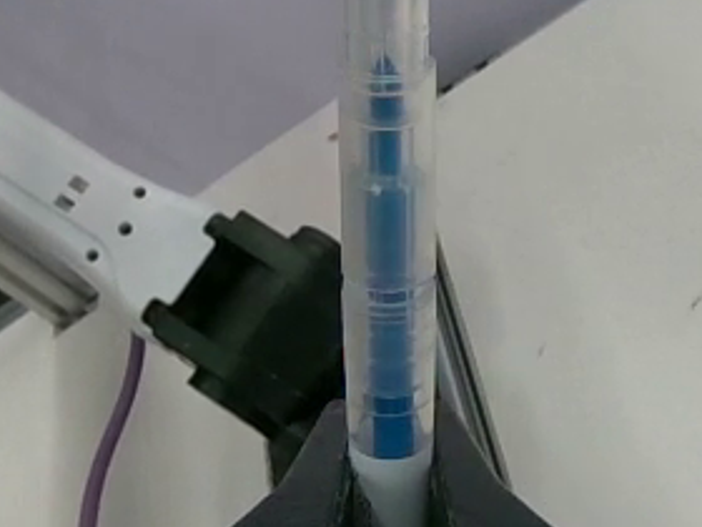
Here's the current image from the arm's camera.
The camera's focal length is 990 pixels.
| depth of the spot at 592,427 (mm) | 449 |
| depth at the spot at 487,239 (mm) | 565 |
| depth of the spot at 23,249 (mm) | 757 |
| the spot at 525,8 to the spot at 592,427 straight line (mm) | 357 |
